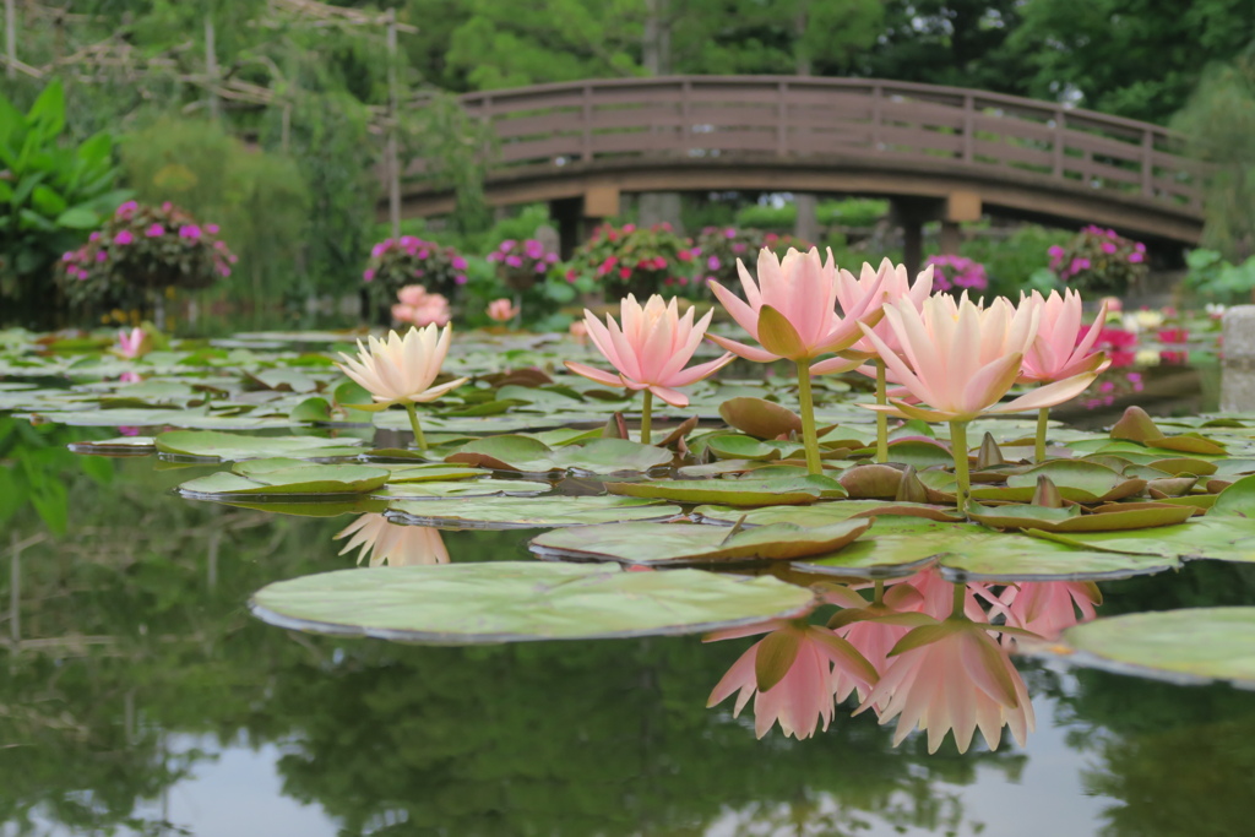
**Question:** How wide should I open the fingers to get around the cream colored water lily at column 963, row 364 in millimeters? Number only.
**Answer:** 129

**Question:** Quick check: how far is the green lily pad at column 521, row 602 from the cream colored water lily at column 963, row 364 in millimeters? Number only.
**Answer:** 302

**Question:** What is the true length of the green lily pad at column 521, row 602, not its size in pixels in millimeters? Number only.
**Answer:** 275

